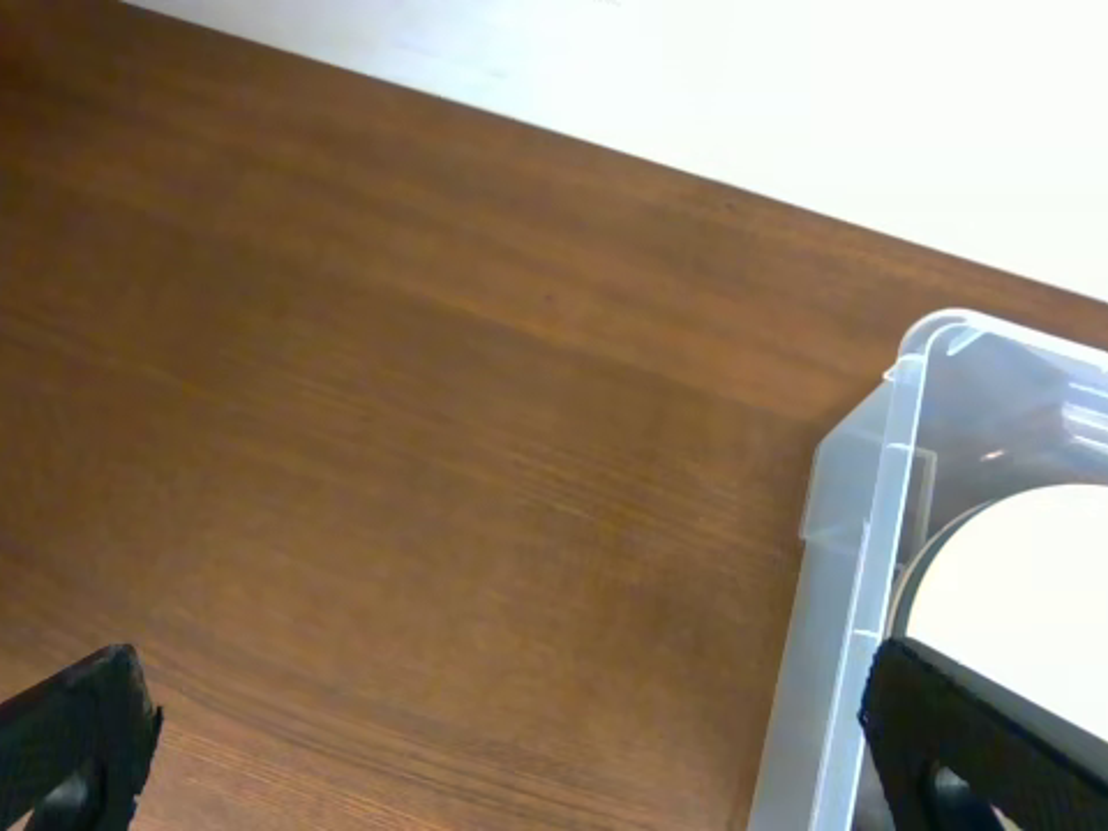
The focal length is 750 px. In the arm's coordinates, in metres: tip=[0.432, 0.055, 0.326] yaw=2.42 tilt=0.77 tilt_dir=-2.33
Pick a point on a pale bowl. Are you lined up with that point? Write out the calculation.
Pale bowl: at (1092, 603)
Where the gripper would land if lowered vertically: (488, 666)
Gap right in the image: about 0.325 m
Gap up in the image: about 0.034 m
Image right, in the arm's axes = (cos(yaw), sin(yaw)) = (cos(2.42), sin(2.42)) = (-0.751, 0.661)
Image up, in the arm's axes = (-sin(yaw), cos(yaw)) = (-0.661, -0.751)
Move = gap right * image right + gap up * image up = 0.325 * (-0.751, 0.661) + 0.034 * (-0.661, -0.751) = (-0.267, 0.189) m
Goal = tip + move = (0.432, 0.055) + (-0.267, 0.189) = (0.165, 0.244) m
Length of the move = sqrt((-0.267)^2 + 0.189^2) = 0.327 m
Lined up (within 0.02 m)? 0.327 >= 0.02, so no
